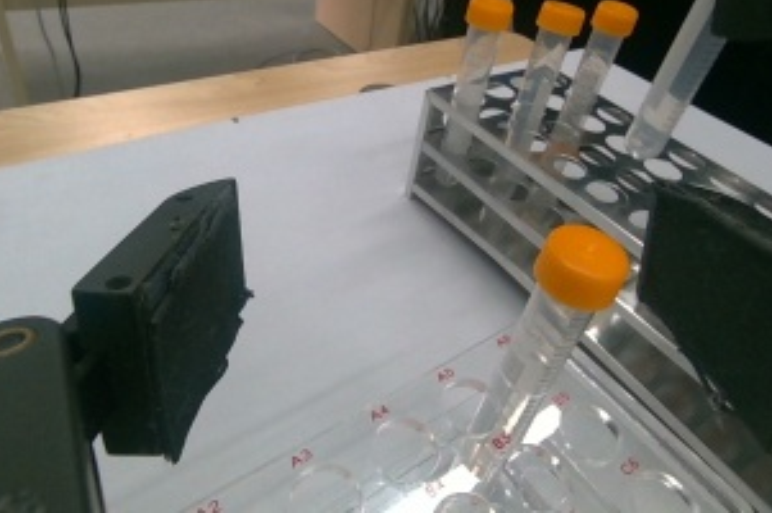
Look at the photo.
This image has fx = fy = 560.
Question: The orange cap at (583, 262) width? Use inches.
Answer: 0.8 inches

